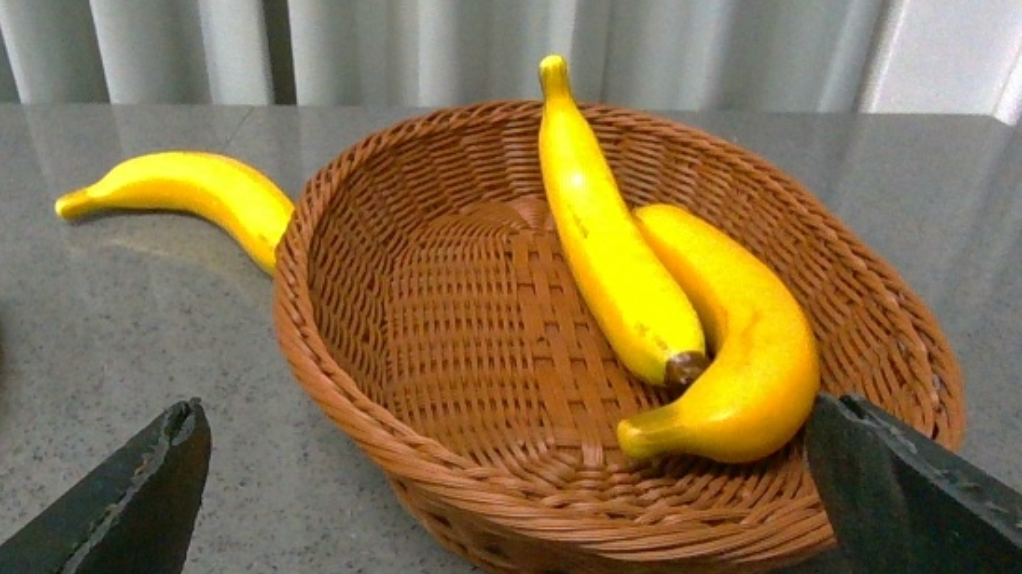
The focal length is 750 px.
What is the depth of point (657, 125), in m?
0.44
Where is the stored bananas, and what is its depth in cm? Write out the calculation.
Pixel: (601, 230)
Endpoints: (562, 245), (630, 210)
Span in the image = √((630 − 562)² + (245 − 210)²) = 76 px
True span ≈ 3.7 cm
Depth = focal length × true span / span in the image = 750 × 3.7 / 76 = 36.5 cm
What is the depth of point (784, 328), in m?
0.29
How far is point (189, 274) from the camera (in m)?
0.42
